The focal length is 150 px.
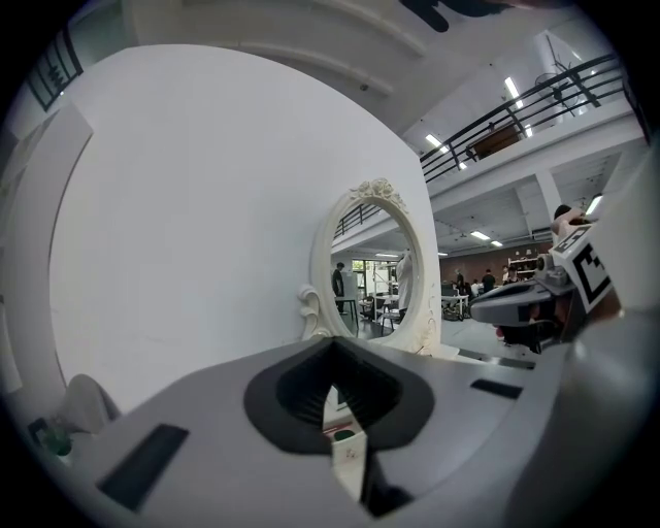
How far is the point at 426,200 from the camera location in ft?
2.63

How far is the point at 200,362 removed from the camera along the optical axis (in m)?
0.32

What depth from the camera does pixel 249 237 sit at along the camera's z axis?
0.42m

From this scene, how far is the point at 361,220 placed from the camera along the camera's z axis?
0.57 metres

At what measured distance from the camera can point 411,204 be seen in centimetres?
72.7

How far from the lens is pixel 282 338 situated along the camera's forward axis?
0.43m

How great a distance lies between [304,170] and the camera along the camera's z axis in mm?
504

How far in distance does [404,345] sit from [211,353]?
686 mm

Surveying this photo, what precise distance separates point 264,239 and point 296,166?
28.9 centimetres

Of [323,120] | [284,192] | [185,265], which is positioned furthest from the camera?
[323,120]

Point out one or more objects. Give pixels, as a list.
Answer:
- mirror (376, 269)

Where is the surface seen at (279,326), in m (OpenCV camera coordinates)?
(-0.149, 0.188, 0.432)

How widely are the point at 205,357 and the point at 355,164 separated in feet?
2.88

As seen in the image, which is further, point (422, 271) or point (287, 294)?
point (422, 271)

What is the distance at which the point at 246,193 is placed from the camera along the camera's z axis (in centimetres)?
42.2

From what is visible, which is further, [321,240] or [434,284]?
[434,284]

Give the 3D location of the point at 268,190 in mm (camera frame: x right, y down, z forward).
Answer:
(-195, -231, 449)

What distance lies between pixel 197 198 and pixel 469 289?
23.509ft
